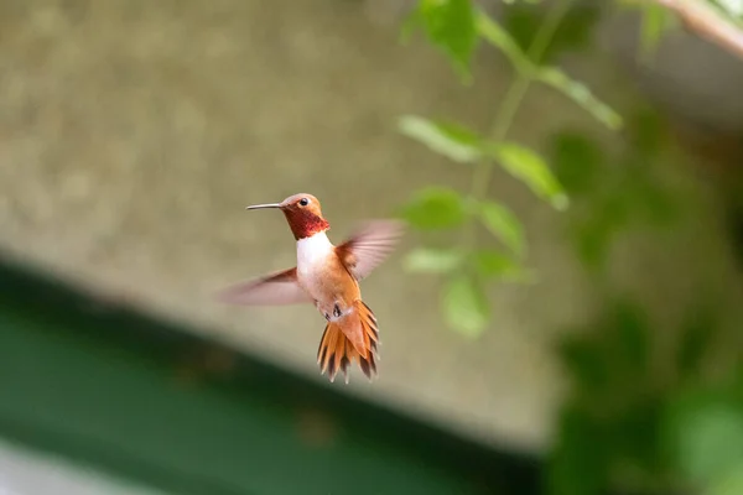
Operator: Less than 25 centimetres from the camera: is that where the hummingbird near (326, 282) is? Yes or no?
Robot: No.
Operator: Give me the range from the camera to the point at (307, 234).
Robot: I'd say 44.9 centimetres.
Operator: Compute the depth of the point at (338, 260) in camera coordinates.
Robot: 46.1 centimetres, roughly.
Operator: what is distance of the point at (282, 288) to the camera
Robot: That's 49.4 centimetres.
Operator: What's the camera depth reading for the point at (336, 359)?
Robot: Somewhere near 47.1 centimetres.
Operator: how far is the point at (338, 260) from the hummingbird near (326, 282) in real life
Robot: Straight line: 1.0 centimetres.
